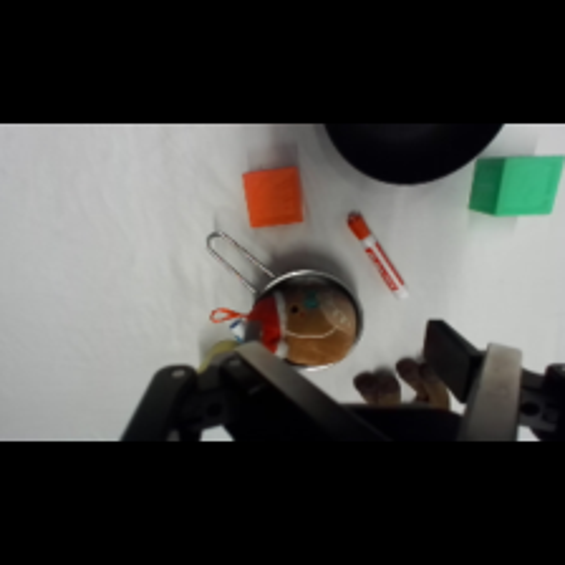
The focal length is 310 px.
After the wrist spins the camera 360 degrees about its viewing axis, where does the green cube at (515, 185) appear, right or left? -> right
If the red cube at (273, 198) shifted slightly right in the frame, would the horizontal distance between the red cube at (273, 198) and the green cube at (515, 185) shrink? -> yes
